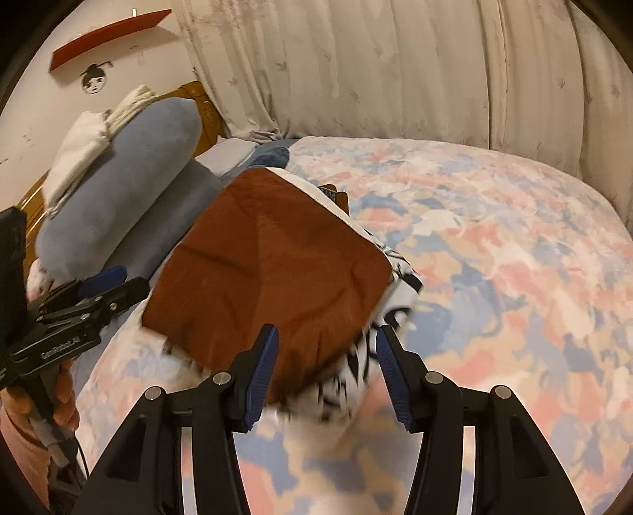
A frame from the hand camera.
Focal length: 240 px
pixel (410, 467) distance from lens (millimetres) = 174
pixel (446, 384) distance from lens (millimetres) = 73
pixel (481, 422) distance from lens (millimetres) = 63
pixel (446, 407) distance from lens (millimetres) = 63
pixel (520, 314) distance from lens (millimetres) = 255
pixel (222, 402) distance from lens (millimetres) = 63
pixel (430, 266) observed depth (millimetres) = 334
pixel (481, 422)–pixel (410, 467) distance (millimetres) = 180
